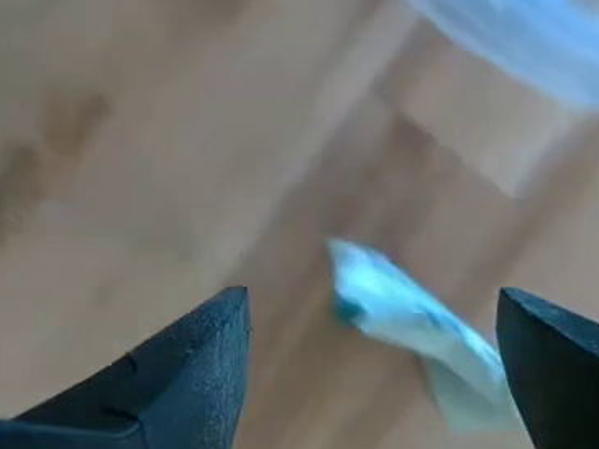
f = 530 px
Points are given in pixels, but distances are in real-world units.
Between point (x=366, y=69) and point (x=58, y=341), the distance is 9.6cm.
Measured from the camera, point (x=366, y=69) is 12.5cm away.
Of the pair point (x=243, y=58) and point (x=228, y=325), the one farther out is point (x=243, y=58).
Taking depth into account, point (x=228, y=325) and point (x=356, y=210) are 4.9cm apart.
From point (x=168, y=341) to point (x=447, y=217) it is 7.4cm.
